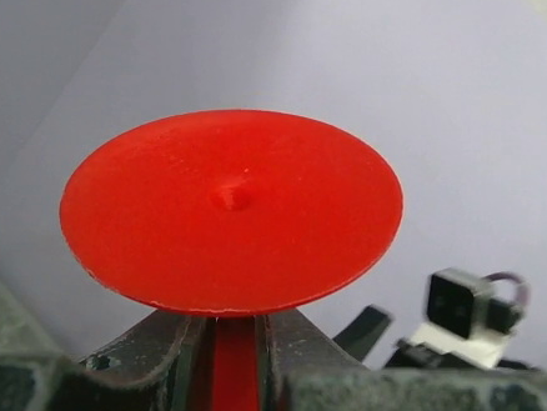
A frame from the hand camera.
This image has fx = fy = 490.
<question>How far off is the surface at (90, 285) from whoever took this picture?</question>
<answer>84.2 cm</answer>
<question>How far away does the surface at (61, 181) sit from the point where this was shot?</question>
<answer>83.9 cm</answer>
<question>Taking 4 cm as the threshold, is the surface at (115, 227) beyond it from the camera?</question>
<answer>Yes</answer>
<question>Depth of the surface at (435, 260) from the viewer?</question>
<answer>71.7 cm</answer>
